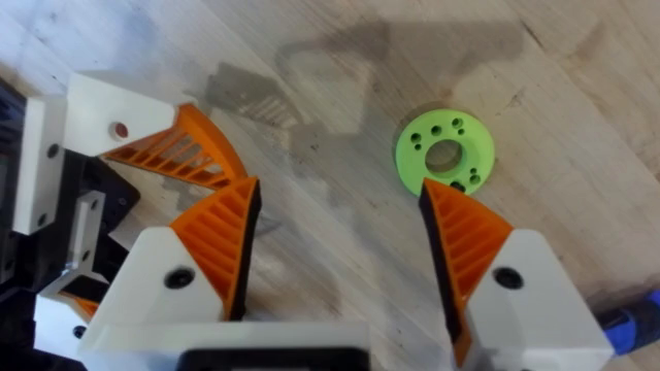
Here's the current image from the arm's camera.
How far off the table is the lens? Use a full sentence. The lens's height over the table is 14.0 inches.
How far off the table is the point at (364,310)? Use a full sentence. Measured up from the table, the point at (364,310) is at 0.0 inches.
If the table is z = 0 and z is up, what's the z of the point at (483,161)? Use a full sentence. The point at (483,161) is 0.7 inches above the table.
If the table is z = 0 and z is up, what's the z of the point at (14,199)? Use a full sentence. Relative to the table, the height of the point at (14,199) is 7.8 inches.
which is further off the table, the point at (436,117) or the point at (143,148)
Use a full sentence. Of the point at (436,117) and the point at (143,148), the point at (143,148) is higher.
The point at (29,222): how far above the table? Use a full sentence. Measured up from the table, the point at (29,222) is at 7.9 inches.
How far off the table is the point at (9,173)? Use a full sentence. Measured up from the table, the point at (9,173) is at 7.8 inches.
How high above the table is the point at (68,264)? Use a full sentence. The point at (68,264) is 6.3 inches above the table.
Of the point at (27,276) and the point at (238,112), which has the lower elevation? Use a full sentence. The one that's lower is the point at (238,112).
